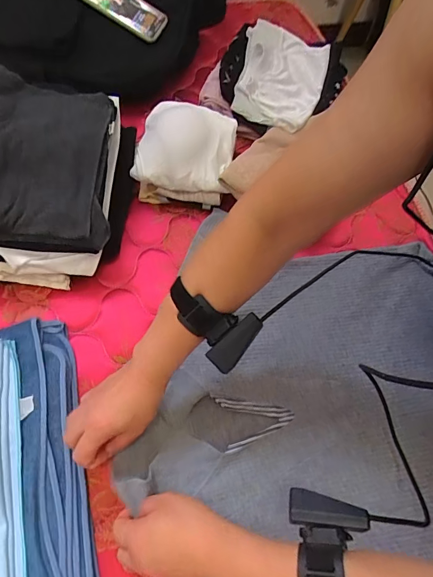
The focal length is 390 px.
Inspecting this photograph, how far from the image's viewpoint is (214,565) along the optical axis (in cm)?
33.4

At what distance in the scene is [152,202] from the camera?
68.0cm

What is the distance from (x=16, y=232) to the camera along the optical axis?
1.740ft

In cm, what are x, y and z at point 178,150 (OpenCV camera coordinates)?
(-6.2, -22.7, 63.9)

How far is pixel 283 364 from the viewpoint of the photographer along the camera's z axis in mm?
548

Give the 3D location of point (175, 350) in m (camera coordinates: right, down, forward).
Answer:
(-0.043, 0.067, 0.416)

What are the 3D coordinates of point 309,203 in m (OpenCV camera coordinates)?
(0.079, -0.072, 0.331)

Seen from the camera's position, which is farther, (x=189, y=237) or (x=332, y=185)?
(x=189, y=237)

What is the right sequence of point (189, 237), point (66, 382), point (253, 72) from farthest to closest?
point (253, 72)
point (189, 237)
point (66, 382)

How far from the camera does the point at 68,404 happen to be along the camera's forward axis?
49.5cm

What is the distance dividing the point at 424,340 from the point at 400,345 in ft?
0.127

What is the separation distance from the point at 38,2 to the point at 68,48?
0.088m

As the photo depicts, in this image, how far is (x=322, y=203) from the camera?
0.329 metres

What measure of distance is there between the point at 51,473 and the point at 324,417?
1.129ft

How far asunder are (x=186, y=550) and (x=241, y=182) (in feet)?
1.586

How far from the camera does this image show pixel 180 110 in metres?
0.669

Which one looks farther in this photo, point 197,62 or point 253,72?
point 197,62

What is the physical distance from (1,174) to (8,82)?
0.577 ft

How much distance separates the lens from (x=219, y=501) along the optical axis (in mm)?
444

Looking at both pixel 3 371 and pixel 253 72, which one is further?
pixel 253 72

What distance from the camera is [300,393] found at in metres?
0.529

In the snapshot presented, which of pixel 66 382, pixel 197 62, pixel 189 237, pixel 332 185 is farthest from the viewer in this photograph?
pixel 197 62

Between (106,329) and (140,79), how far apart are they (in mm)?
529
